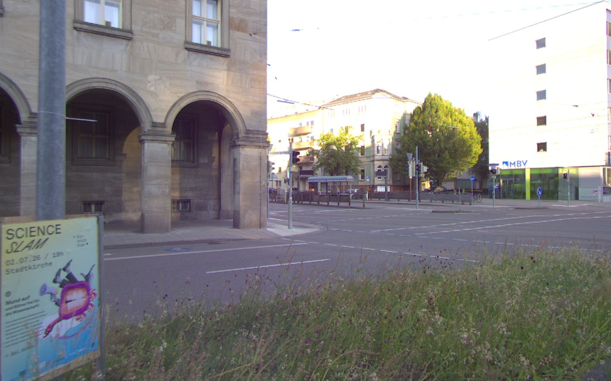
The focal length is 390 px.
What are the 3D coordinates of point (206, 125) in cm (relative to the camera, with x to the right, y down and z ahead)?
(-465, -292, 1793)

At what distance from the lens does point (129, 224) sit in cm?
1455

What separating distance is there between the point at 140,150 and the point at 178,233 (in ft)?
10.5

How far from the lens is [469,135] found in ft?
203

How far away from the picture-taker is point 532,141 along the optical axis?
5415 cm

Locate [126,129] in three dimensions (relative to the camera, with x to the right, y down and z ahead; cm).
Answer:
(-759, -250, 1593)

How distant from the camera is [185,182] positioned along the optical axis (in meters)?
17.4

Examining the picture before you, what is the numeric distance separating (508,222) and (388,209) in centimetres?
925

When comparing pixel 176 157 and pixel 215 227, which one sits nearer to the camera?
pixel 215 227

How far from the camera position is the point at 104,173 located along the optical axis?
15511 millimetres

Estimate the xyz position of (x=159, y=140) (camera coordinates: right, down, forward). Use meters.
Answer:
(-5.16, -1.70, 13.43)

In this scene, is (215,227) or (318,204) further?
(318,204)

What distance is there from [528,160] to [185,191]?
5149cm

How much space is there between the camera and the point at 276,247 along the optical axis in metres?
10.7

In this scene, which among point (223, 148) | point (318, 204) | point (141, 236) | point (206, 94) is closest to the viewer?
point (141, 236)

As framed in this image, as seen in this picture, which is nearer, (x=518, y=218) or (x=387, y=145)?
(x=518, y=218)

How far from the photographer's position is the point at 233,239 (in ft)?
41.2

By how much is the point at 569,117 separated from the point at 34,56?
196 feet

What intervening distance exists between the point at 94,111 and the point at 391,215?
15.6 m

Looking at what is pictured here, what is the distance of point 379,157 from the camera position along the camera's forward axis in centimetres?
6400

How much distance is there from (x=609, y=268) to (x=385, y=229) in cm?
1022

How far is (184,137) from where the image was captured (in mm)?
17538

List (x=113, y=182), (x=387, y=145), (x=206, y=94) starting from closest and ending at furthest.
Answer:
1. (x=206, y=94)
2. (x=113, y=182)
3. (x=387, y=145)
